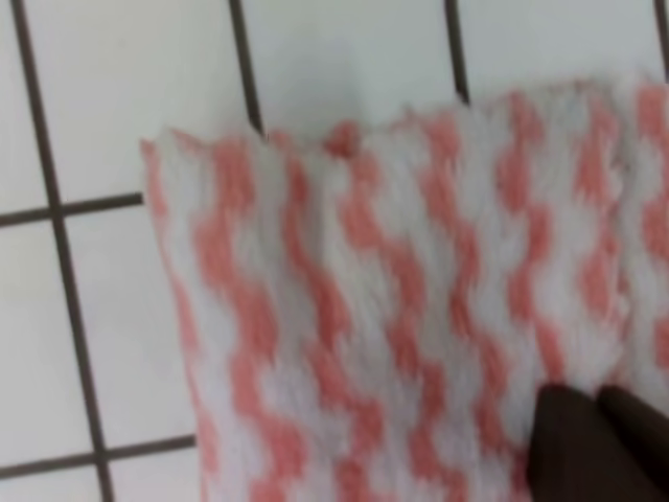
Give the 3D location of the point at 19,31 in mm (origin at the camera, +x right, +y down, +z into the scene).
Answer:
(-56, -44, 118)

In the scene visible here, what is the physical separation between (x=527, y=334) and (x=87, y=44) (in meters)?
0.10

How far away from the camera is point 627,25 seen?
4.81 inches

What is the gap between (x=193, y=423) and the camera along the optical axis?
4.97 inches

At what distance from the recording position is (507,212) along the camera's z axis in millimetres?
133

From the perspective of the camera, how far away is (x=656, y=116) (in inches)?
5.37

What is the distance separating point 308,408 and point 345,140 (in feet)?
0.17

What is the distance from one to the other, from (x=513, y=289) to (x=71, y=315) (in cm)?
8.8

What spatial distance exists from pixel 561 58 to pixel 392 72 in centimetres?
3.2

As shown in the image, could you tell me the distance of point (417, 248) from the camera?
129 mm

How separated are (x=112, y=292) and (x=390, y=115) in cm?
6.2

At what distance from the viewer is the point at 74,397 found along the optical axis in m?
0.12

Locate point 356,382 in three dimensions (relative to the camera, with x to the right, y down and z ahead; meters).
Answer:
(0.007, 0.022, 0.126)

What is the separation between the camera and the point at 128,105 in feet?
0.39

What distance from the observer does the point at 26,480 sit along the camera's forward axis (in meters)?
0.12

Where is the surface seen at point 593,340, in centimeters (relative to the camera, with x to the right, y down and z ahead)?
(5.6, 1.5, 13.2)

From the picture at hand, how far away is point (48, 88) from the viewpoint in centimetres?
11.8

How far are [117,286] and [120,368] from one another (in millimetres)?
16
